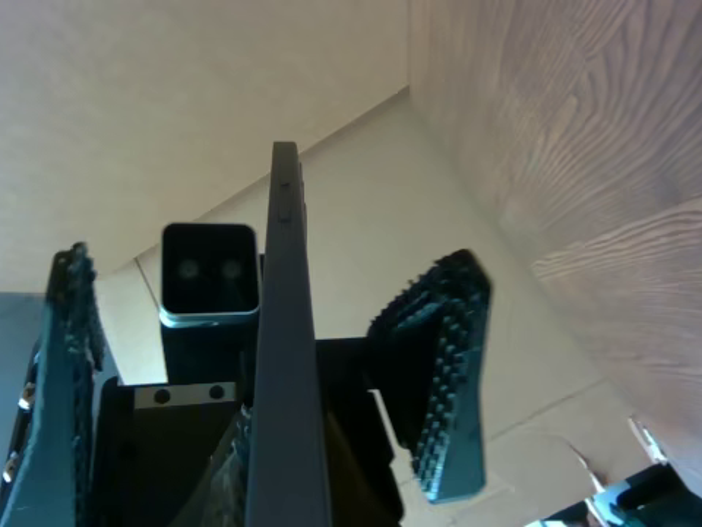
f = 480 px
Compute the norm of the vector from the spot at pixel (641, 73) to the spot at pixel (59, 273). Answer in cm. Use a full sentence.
The actual distance between the spot at pixel (641, 73) and the spot at pixel (59, 273) is close to 37.8 centimeters.

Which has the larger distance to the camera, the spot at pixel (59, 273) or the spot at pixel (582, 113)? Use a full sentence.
Of the spot at pixel (59, 273) and the spot at pixel (582, 113), the one with the larger depth is the spot at pixel (582, 113).

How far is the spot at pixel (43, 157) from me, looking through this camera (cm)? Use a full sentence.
The picture puts the spot at pixel (43, 157) at a depth of 50.5 centimeters.

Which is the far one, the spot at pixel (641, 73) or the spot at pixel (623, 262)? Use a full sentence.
Of the spot at pixel (641, 73) and the spot at pixel (623, 262), the one farther from the camera is the spot at pixel (623, 262).

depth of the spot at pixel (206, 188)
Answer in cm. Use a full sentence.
The picture puts the spot at pixel (206, 188) at a depth of 78.7 centimeters.

